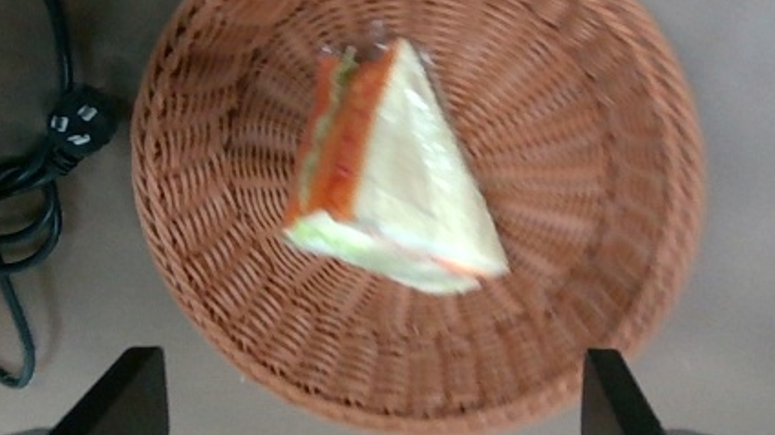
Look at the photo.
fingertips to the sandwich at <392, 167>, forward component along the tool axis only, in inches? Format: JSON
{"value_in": 6.0}

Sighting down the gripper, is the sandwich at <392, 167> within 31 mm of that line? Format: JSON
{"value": true}

